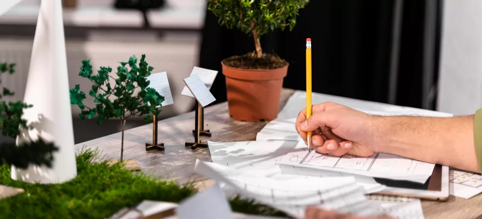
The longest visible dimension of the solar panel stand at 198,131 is 0.3 ft.
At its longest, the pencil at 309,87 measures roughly 0.6 ft.
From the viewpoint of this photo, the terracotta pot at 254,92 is 4.9 ft away.
